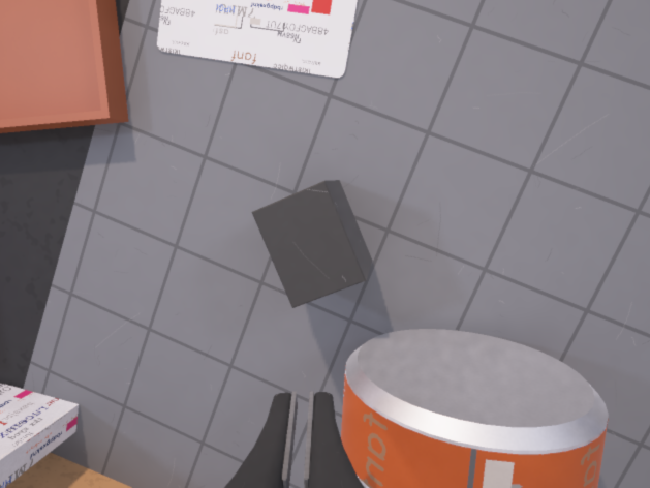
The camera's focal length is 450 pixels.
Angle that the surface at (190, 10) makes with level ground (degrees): 0
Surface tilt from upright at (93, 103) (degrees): 90
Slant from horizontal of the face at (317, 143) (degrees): 0
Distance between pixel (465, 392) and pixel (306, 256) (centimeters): 7
